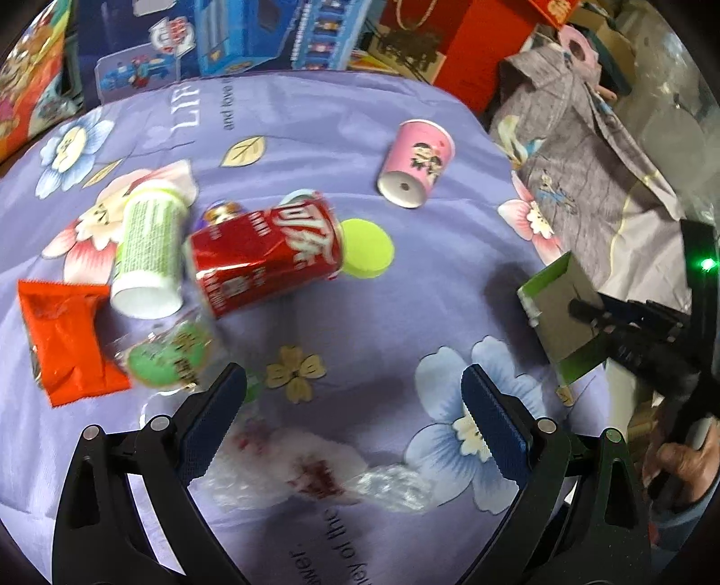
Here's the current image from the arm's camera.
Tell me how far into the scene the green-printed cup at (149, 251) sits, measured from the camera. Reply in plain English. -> Seen from the camera, the green-printed cup at (149, 251) lies at a depth of 132 mm.
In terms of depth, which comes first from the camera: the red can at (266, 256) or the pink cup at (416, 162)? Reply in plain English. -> Between the red can at (266, 256) and the pink cup at (416, 162), the one closer to the camera is the red can.
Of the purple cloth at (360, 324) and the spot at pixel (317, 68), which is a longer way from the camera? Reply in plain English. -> Of the purple cloth at (360, 324) and the spot at pixel (317, 68), the camera is farther from the spot at pixel (317, 68).
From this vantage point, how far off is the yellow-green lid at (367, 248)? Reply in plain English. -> The distance from the camera to the yellow-green lid at (367, 248) is 228 mm.
